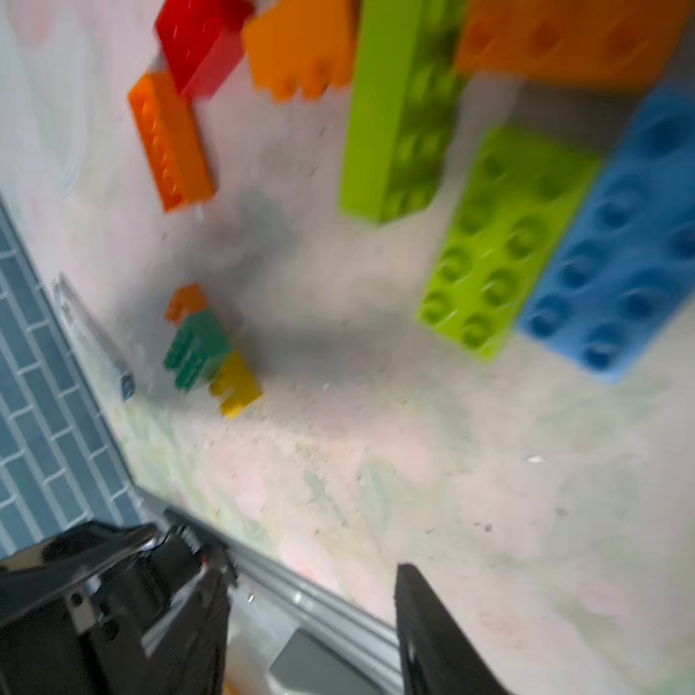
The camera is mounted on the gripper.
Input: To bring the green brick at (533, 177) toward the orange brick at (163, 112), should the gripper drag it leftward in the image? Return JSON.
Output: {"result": "yes"}
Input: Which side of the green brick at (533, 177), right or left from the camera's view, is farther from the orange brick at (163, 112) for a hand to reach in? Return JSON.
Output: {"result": "right"}
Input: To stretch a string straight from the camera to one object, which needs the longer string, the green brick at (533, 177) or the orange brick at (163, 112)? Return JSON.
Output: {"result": "the orange brick"}
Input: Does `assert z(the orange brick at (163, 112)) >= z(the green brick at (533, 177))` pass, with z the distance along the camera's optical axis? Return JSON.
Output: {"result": "yes"}
